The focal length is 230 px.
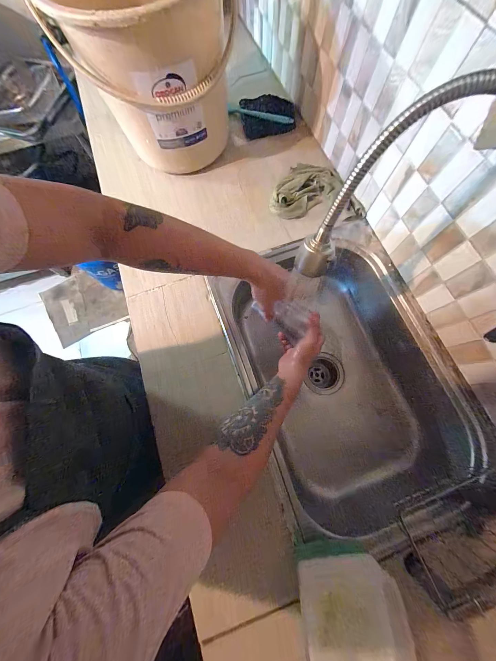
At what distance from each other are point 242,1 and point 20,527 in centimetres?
128.8

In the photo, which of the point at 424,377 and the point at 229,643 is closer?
the point at 229,643

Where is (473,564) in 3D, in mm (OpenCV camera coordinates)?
(315, 325, 324)

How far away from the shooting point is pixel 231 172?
23.29 inches

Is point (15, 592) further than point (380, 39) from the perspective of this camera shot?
No

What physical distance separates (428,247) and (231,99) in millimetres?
663

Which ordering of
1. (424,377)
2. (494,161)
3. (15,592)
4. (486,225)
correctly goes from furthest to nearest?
(424,377) → (486,225) → (494,161) → (15,592)

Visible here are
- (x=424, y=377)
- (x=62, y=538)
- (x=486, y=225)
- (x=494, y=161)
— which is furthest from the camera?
(x=424, y=377)

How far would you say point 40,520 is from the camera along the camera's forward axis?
18.4 cm

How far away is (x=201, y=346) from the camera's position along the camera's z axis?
486 millimetres

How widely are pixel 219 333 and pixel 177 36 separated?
19.21 inches

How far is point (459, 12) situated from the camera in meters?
0.257

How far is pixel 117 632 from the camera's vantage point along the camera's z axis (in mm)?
169

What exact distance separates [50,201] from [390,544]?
662 mm

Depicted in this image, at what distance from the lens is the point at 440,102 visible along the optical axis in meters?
0.185

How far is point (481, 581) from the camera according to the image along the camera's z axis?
30.6 cm

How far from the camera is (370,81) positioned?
0.391m

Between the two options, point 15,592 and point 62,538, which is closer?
point 15,592

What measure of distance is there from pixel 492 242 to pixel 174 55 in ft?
1.881

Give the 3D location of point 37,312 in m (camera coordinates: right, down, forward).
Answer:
(-1.236, -0.112, 1.379)

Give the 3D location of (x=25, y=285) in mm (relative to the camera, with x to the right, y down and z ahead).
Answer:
(-1313, -270, 1382)

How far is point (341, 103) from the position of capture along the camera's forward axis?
0.464 meters

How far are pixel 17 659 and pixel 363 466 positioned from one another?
56.4cm
